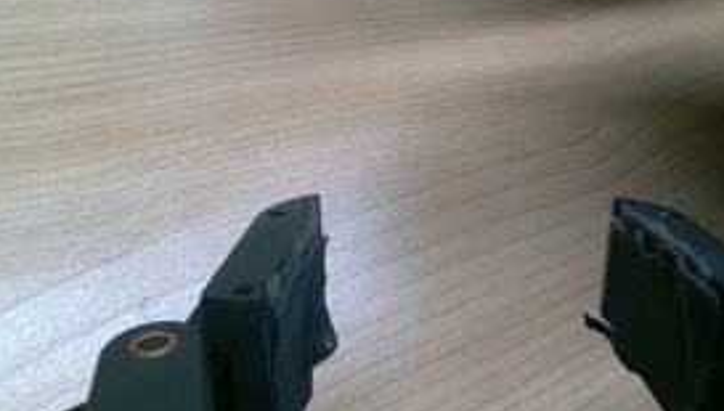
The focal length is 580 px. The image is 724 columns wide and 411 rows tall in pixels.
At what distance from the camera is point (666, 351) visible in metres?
0.08

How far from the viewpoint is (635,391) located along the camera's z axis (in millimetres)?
165

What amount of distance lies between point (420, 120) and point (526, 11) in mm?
75

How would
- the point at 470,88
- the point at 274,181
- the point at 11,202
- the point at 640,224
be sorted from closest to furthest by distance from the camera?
1. the point at 640,224
2. the point at 11,202
3. the point at 274,181
4. the point at 470,88

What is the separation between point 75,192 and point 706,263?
0.14 metres

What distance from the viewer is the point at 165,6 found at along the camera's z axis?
17.7 cm

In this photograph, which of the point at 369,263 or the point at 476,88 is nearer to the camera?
the point at 369,263

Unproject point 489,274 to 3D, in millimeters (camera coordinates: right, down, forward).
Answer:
(38, 21, 168)

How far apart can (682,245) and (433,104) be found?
0.12 meters

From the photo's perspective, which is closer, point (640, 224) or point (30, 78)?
point (640, 224)

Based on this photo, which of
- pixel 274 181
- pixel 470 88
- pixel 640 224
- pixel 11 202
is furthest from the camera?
pixel 470 88

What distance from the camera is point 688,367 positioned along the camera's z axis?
0.248 ft

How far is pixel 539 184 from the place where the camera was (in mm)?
188

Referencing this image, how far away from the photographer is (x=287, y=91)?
17.6cm

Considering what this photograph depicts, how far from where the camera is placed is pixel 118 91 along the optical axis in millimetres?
161

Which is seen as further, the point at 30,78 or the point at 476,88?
the point at 476,88

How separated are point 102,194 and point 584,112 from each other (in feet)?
0.53

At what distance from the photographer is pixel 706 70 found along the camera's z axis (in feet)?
0.79

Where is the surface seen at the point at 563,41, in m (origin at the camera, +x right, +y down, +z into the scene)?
(0.079, -0.064, 0.220)

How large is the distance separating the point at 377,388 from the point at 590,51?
158mm

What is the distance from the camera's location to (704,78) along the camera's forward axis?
23.7 cm

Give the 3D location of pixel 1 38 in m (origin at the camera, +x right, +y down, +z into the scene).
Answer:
(-0.094, -0.043, 0.159)

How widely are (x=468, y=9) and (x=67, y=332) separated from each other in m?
0.17
